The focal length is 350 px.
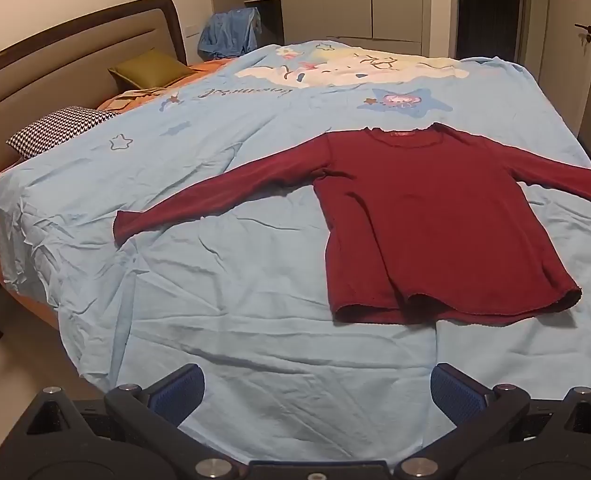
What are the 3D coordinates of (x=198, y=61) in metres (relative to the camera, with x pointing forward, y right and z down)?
(2.641, -0.829, -1.532)

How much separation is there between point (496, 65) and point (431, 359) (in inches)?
58.71

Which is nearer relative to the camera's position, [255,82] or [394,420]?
[394,420]

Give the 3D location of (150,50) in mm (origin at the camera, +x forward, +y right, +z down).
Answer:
(1884, -933, -1235)

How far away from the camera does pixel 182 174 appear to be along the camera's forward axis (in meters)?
0.724

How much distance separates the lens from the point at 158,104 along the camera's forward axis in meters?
1.194

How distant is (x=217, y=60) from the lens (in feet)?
6.606

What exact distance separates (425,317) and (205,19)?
312.8 cm

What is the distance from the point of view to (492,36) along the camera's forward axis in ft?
10.840

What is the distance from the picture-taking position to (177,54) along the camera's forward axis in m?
2.147

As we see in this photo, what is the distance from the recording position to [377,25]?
254.6 cm

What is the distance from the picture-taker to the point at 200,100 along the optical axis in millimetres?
1186

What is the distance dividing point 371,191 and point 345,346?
0.980 feet

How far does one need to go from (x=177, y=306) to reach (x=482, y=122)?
2.845 feet

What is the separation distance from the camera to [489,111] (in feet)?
2.921

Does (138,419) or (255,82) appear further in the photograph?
(255,82)

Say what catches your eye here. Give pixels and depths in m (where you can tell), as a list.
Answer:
- door (576, 39)
- olive cushion (149, 69): 1.777 m
- light blue bedsheet (238, 287): 0.481 m
- checked pillow (55, 128): 1.190 m
- dark headboard (55, 67): 1.371 m

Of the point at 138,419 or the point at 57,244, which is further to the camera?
the point at 57,244
